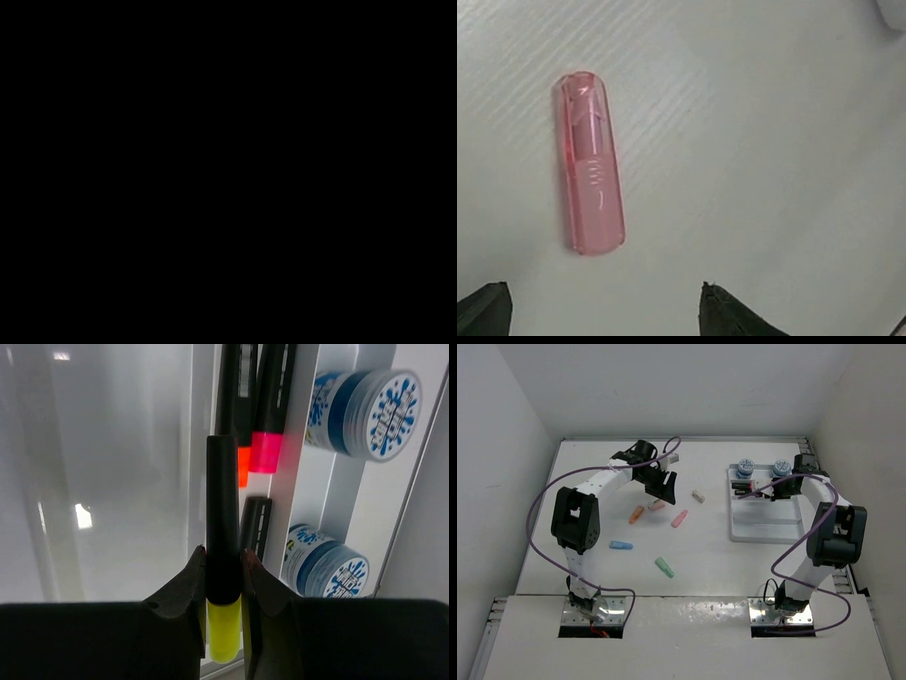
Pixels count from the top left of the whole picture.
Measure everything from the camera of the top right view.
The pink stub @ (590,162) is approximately 1.1 inches in width.
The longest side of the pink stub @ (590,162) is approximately 3.3 inches.
